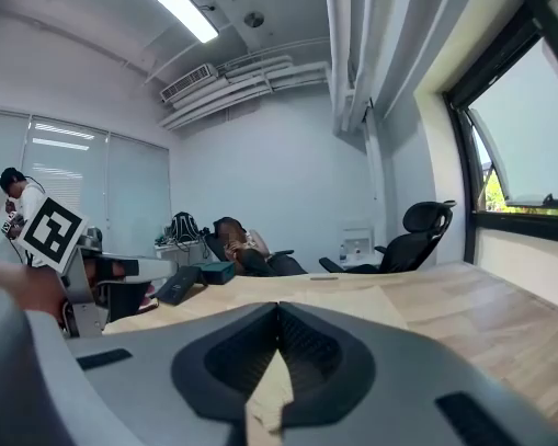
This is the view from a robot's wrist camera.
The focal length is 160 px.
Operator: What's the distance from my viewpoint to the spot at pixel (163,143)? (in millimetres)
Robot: 2441 mm
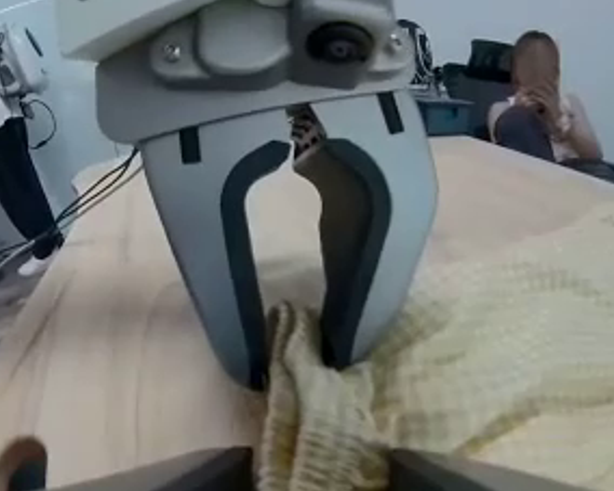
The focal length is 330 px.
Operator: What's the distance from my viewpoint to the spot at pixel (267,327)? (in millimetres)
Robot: 125 mm
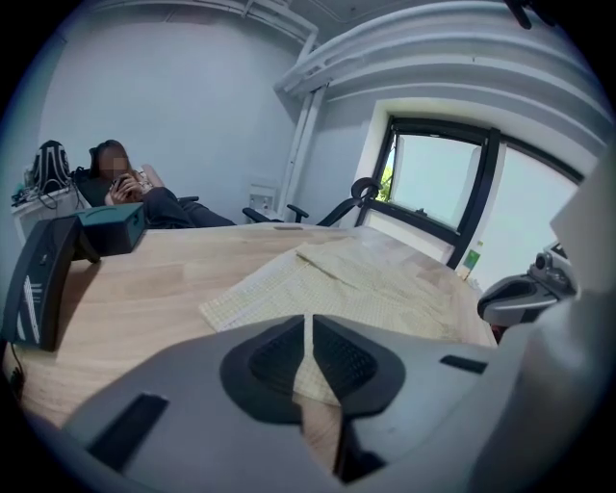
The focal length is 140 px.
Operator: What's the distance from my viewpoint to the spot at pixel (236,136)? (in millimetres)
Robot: 1277 mm
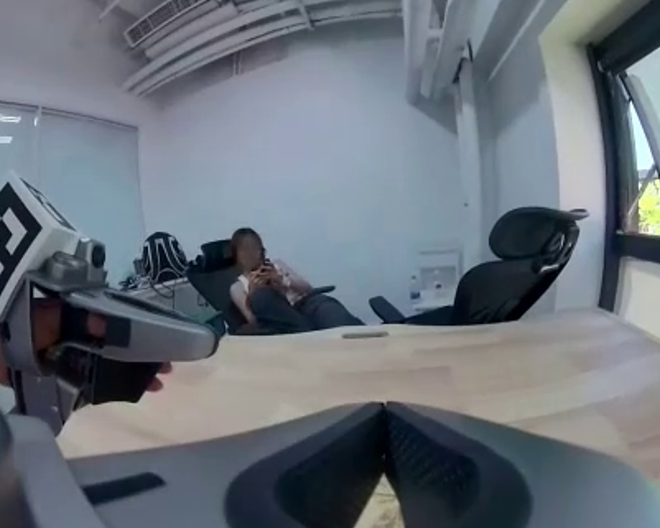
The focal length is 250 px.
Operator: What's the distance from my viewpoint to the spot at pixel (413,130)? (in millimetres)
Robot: 1773 mm
